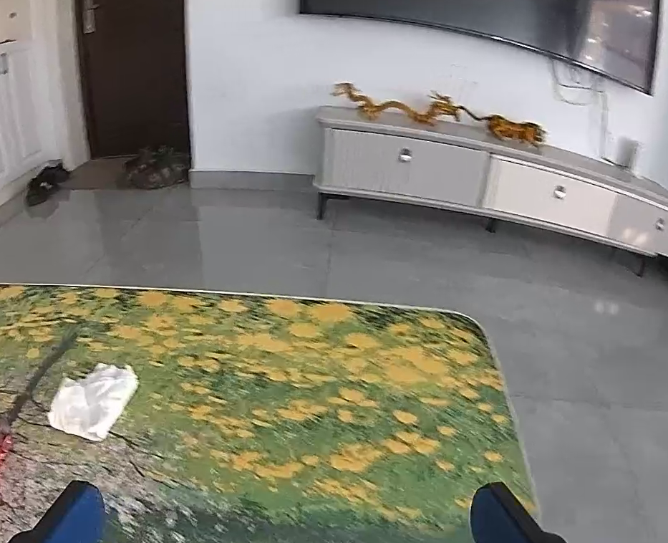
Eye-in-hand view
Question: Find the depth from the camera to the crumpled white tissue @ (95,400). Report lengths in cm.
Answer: 27.6 cm

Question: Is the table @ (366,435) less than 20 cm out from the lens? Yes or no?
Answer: no

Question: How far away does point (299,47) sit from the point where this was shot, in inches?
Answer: 66.2 in

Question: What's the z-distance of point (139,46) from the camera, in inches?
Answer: 87.1 in

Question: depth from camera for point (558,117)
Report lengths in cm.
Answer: 172.6 cm

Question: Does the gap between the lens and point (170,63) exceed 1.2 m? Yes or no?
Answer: yes

